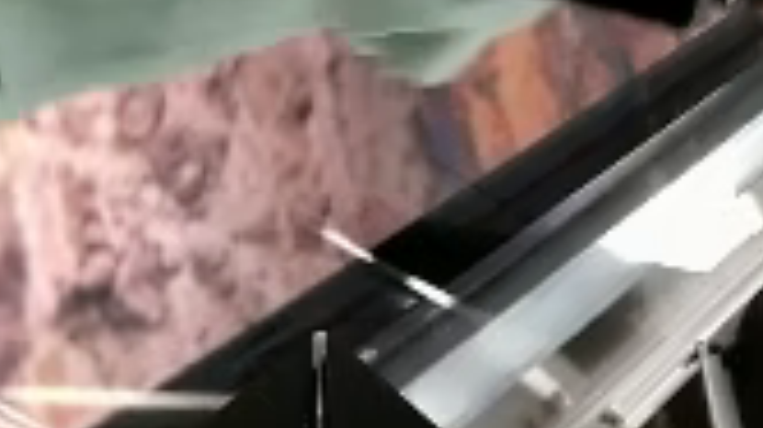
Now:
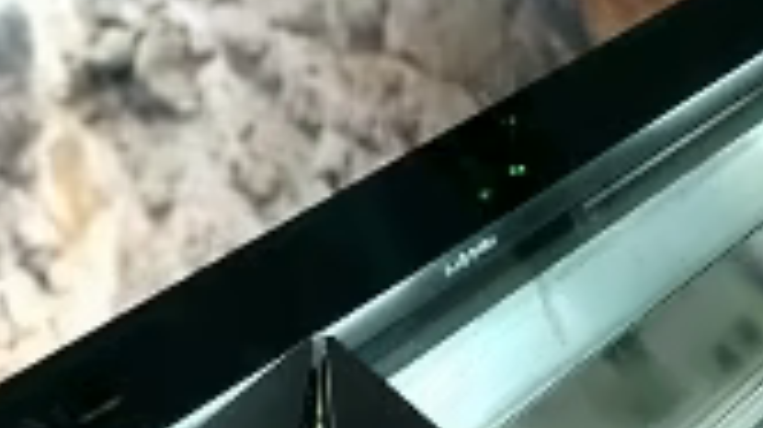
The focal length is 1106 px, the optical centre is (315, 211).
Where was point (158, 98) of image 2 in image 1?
[132, 312]
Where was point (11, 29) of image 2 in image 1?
[10, 261]
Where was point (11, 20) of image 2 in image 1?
[11, 253]
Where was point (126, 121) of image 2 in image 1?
[103, 335]
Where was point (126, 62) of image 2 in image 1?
[108, 281]
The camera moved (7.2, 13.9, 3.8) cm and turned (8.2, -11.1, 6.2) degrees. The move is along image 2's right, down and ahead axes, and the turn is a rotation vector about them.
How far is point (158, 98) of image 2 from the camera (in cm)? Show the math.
In image 1: (132, 312)
Lens distortion: small
Corrected for the turn = (132, 312) rotated by (-8.2, 11.1, -6.2) degrees = (367, 481)
Shift in y = 481 - 98 = 383 px
Pixels from centre = 481 - 211 = 270 px
Depth = (focal length × move down - pixels from centre × move ahead) / shift = (1106 × 13.9 - 270 × 3.8) / 383 = (15373.4 - 1026) / 383 = 14347.4 / 383 = 37.5 cm
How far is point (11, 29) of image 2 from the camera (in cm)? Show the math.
In image 1: (10, 261)
Lens distortion: small
Corrected for the turn = (10, 261) rotated by (-8.2, 11.1, -6.2) degrees = (243, 439)
Shift in y = 439 - 29 = 410 px
Pixels from centre = 439 - 211 = 228 px
Depth = (focal length × move down - pixels from centre × move ahead) / shift = (1106 × 13.9 - 228 × 3.8) / 410 = (15373.4 - 866.4) / 410 = 14507 / 410 = 35.4 cm
